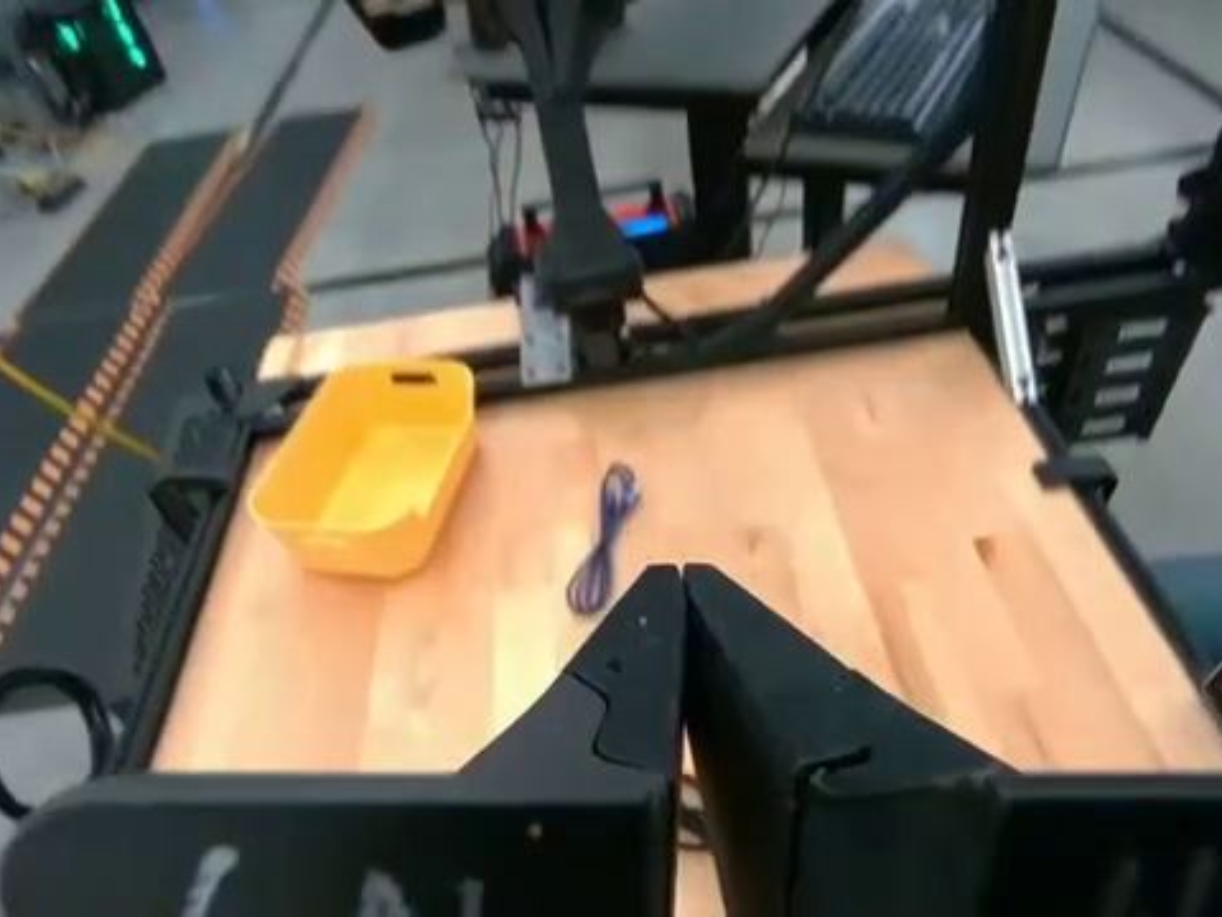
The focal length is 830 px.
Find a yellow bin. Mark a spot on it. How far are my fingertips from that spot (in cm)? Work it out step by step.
Where the fingertips would meet: pixel (688, 610), depth: about 11.0 cm
Yellow bin: pixel (365, 467), depth: about 77.7 cm
Forward = object depth - fingertip depth = 77.7 - 11.0 = 66.7 cm
Right of the fingertips: about -24.3 cm
Down from the fingertips: about -1.8 cm
Straight-line distance = sqrt(forward^2 + right^2 + down^2) = sqrt(66.7^2 + (-24.3)^2 + (-1.8)^2) = 71.0 cm
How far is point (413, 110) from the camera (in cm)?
343.6
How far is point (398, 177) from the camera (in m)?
3.023
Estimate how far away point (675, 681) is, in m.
0.072
